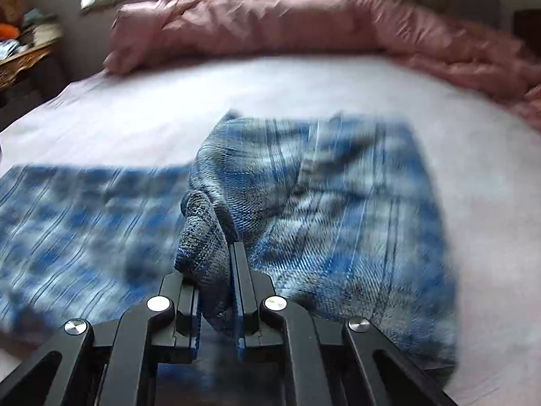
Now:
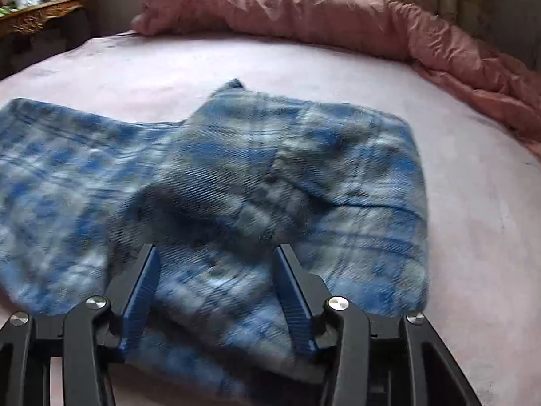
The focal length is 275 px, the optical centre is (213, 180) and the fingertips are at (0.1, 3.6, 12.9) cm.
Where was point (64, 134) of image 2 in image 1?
[73, 193]
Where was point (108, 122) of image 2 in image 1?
[115, 172]
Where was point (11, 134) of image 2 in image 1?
[18, 201]
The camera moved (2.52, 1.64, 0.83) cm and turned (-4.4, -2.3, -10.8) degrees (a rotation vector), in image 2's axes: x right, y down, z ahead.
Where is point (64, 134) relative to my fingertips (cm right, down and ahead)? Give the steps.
Same point in image 1: (73, 193)
Lens distortion: too large to triangulate
Depth ≈ 24.2 cm
Right of the camera ≈ -14.9 cm
Down from the camera ≈ -4.6 cm
From the fingertips = (right, down, depth) - fingertips = (-14.9, -4.6, 24.2) - (0.1, 3.6, 12.9) = (-15.0, -8.2, 11.3) cm
Between the fingers? no
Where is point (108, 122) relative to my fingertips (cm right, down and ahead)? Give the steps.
Same point in image 1: (115, 172)
Lens distortion: too large to triangulate
Depth ≈ 24.3 cm
Right of the camera ≈ -9.9 cm
Down from the camera ≈ -5.5 cm
From the fingertips = (right, down, depth) - fingertips = (-9.9, -5.5, 24.3) - (0.1, 3.6, 12.9) = (-10.0, -9.1, 11.4) cm
Between the fingers? no
